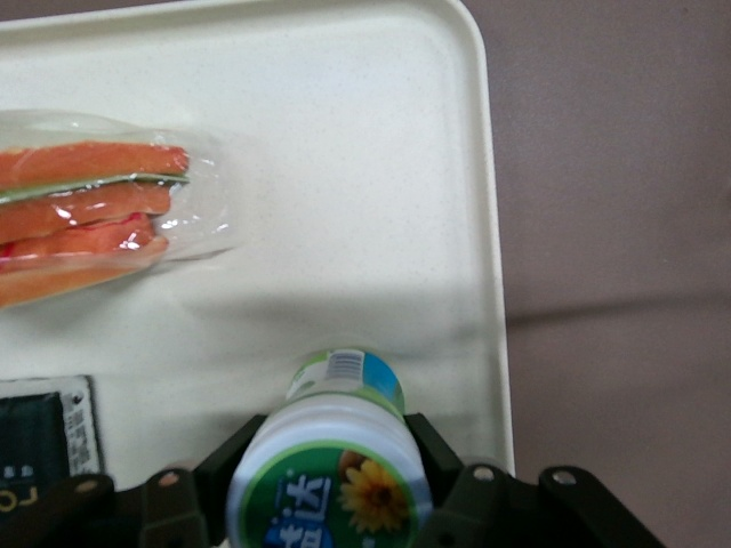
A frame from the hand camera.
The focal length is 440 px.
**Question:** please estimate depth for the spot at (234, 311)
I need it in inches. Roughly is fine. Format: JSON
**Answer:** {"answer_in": 8}

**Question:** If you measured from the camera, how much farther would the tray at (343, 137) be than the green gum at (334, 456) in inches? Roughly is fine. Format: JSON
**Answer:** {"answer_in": 3}

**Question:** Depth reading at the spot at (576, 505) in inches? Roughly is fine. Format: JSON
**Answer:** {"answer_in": 4}

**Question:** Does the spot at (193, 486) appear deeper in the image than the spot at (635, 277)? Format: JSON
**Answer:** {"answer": false}

